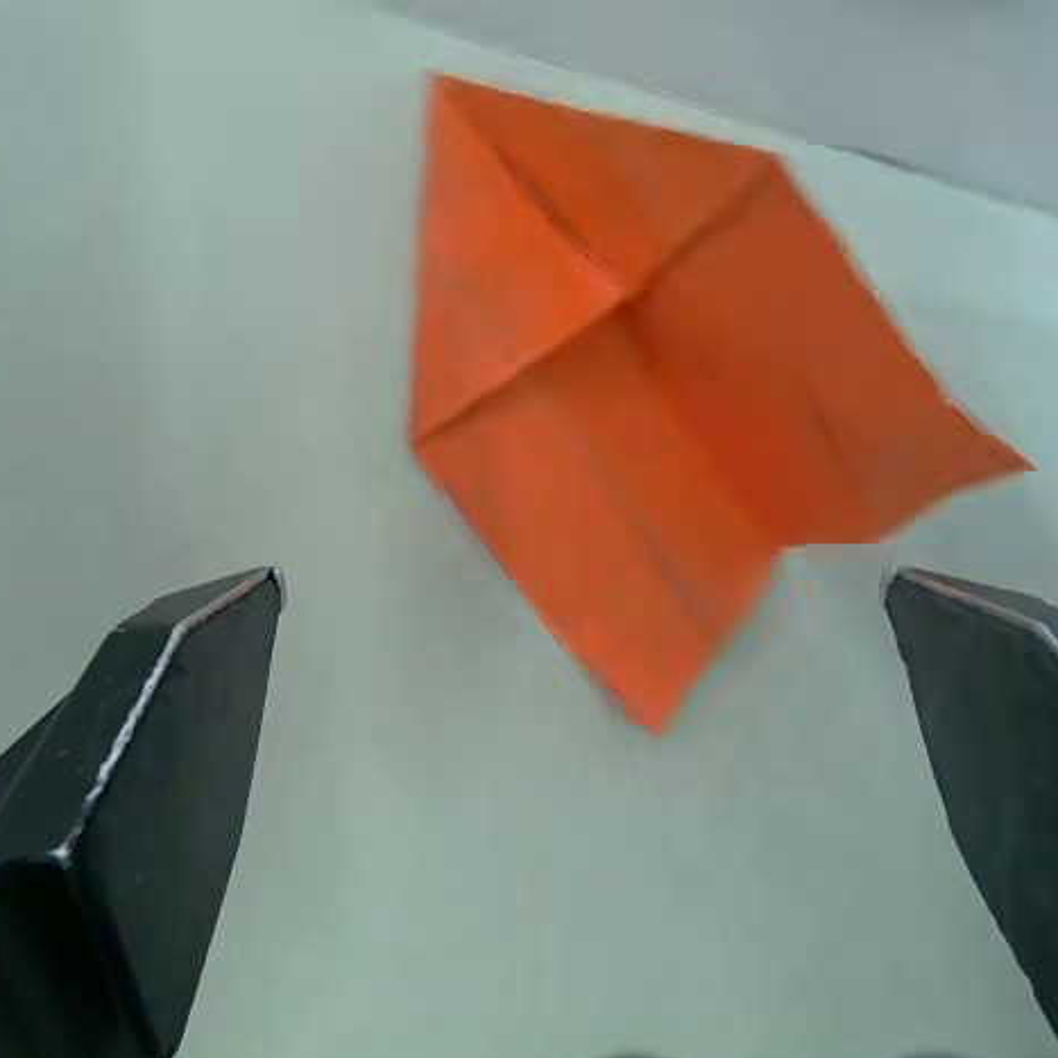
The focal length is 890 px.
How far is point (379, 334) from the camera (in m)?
0.204
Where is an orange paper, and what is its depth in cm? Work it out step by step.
Position in the image: (669, 390)
Opposite edges: (431, 106), (787, 544)
Apparent span = sqrt((787 - 431)^2 + (544 - 106)^2) = 564 px
Real span: about 14.7 cm
Depth = focal length * real span / apparent span = 890 * 14.7 / 564 = 23.2 cm
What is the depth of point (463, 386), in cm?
20.4
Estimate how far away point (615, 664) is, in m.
0.204
